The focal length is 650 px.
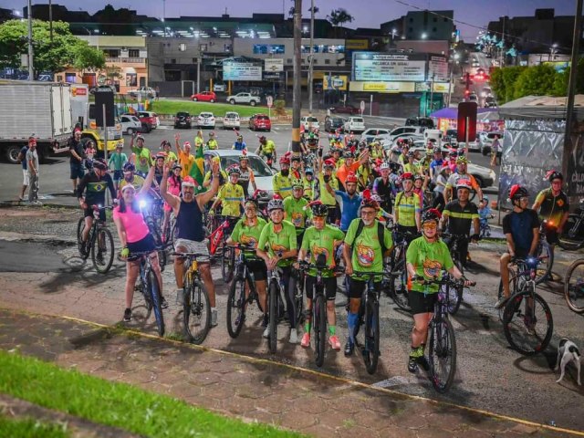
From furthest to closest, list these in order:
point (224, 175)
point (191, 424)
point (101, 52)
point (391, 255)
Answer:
point (101, 52) → point (224, 175) → point (391, 255) → point (191, 424)

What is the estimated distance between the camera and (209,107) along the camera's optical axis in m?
73.1

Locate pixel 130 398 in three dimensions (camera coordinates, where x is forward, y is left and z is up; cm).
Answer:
(557, 140, -154)

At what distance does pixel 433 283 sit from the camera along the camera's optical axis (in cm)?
718

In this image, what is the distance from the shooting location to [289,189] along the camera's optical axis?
13547 millimetres

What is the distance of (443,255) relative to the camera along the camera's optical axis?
24.5 ft

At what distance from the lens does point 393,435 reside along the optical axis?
5906 mm

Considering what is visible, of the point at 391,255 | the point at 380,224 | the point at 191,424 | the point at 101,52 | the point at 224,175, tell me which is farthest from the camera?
the point at 101,52

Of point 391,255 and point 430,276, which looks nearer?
point 430,276

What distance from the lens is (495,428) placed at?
20.1 ft

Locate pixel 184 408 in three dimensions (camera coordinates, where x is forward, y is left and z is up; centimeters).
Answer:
(559, 93, -164)

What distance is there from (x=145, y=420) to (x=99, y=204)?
25.4ft

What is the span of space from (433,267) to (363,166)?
909 centimetres

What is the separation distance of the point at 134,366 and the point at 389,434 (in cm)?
306

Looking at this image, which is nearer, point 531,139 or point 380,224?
point 380,224

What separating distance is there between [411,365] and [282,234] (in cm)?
232

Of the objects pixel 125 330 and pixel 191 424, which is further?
pixel 125 330

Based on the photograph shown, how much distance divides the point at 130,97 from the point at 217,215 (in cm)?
6270

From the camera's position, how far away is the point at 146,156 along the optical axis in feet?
52.2

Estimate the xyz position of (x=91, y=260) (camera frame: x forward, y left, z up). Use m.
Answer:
(12.72, 3.94, -0.82)

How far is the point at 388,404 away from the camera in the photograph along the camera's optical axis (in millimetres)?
6598

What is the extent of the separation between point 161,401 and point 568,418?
160 inches

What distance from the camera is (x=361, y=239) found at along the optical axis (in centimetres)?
789
